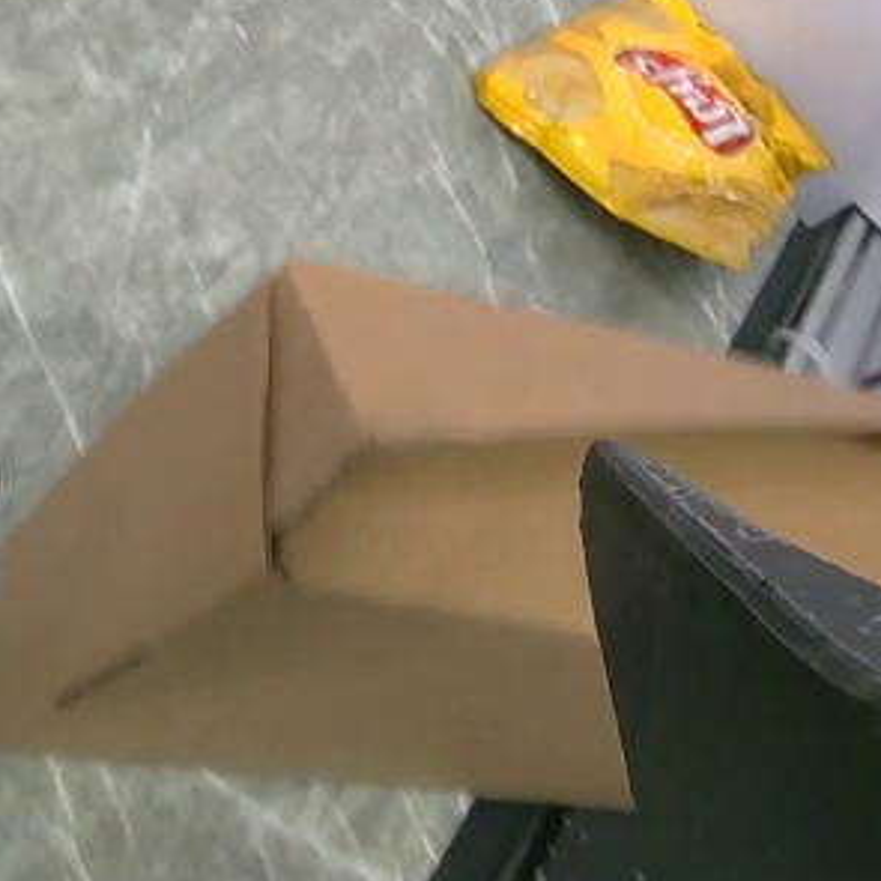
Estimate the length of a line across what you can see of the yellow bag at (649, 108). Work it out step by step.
Real span ≈ 15.2 cm
Edge pixels: (557, 30), (781, 219)
Span in pixels = √((781 − 557)² + (219 − 30)²) = 293 px
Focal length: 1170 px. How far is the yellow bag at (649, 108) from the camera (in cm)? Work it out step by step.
Depth = focal length × real span ÷ span in pixels = 1170 × 15.2 ÷ 293 = 60.7 cm
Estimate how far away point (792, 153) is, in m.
0.691
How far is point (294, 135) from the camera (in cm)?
52.1
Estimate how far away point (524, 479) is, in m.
0.232
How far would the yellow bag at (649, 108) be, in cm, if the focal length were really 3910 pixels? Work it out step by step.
Depth = focal length × real span ÷ span in pixels = 3910 × 15.2 ÷ 293 = 202.8 cm
